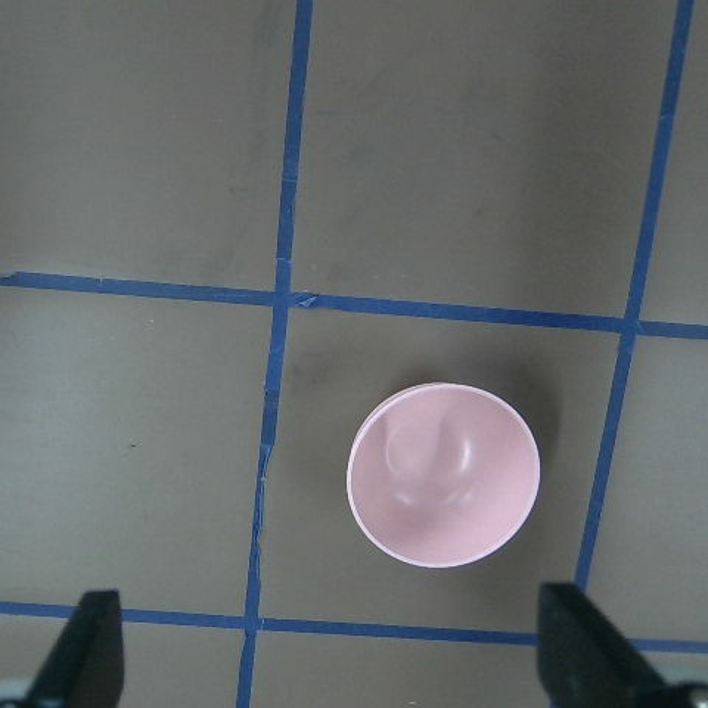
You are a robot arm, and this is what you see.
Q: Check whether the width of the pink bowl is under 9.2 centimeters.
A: No
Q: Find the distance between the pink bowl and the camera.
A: Around 47.1 centimeters.
